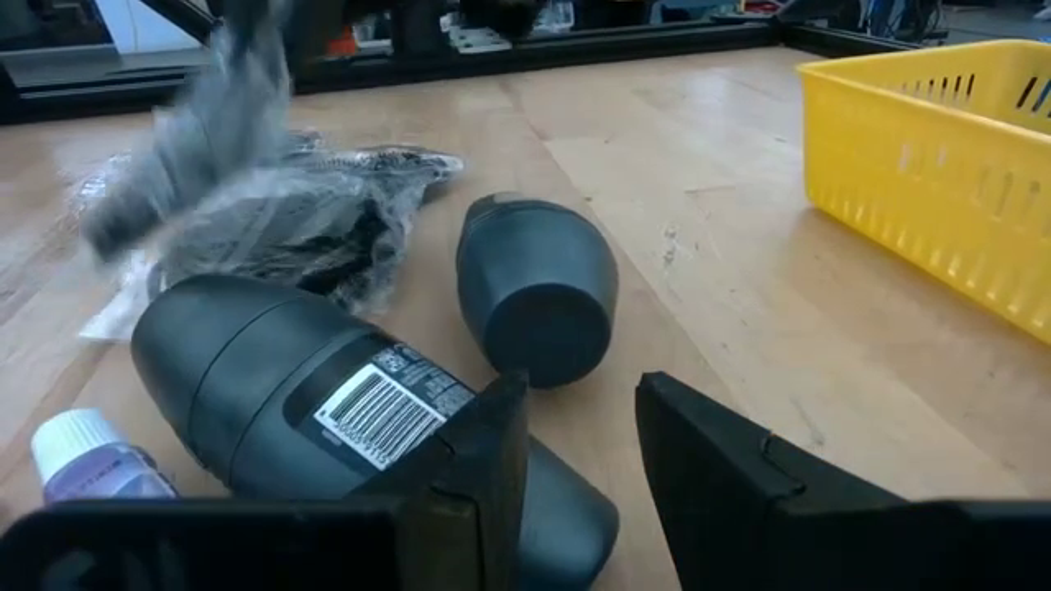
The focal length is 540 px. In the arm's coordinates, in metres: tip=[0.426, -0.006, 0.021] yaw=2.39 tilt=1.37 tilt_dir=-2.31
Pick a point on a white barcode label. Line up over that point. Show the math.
White barcode label: pixel (383, 416)
Going straight down, the gripper lands at: (582, 484)
Error right in the image ≈ -0.038 m
Error up in the image ≈ -0.007 m, after correcting for the viewing angle (in raw pixels, the point is above the landing spot)
Image right, in the arm's axes = (cos(yaw), sin(yaw)) = (cos(2.39), sin(2.39)) = (-0.731, 0.683)
Image up, in the arm's axes = (-sin(yaw), cos(yaw)) = (-0.683, -0.731)
Move = error right · image right + error up · image up = -0.038 · (-0.731, 0.683) + (-0.007) · (-0.683, -0.731) = (0.033, -0.021) m
Target = tip + move = (0.426, -0.006) + (0.033, -0.021) = (0.459, -0.027) m
Distance to move = √(0.033² + (-0.021)²) = 0.039 m
Lined up before the move (within 0.02 m)? 0.039 ≥ 0.02, so no
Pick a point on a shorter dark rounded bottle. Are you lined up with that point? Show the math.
Shorter dark rounded bottle: pixel (534, 288)
Going straight down, the gripper lands at: (582, 484)
Error right in the image ≈ -0.008 m
Error up in the image ≈ 0.024 m
Image right, in the arm's axes = (cos(yaw), sin(yaw)) = (cos(2.39), sin(2.39)) = (-0.731, 0.683)
Image up, in the arm's axes = (-sin(yaw), cos(yaw)) = (-0.683, -0.731)
Move = error right · image right + error up · image up = -0.008 · (-0.731, 0.683) + 0.024 · (-0.683, -0.731) = (-0.011, -0.023) m
Target = tip + move = (0.426, -0.006) + (-0.011, -0.023) = (0.415, -0.029) m
Distance to move = √((-0.011)² + (-0.023)²) = 0.025 m
Lined up (within 0.02 m)? 0.025 ≥ 0.02, so no
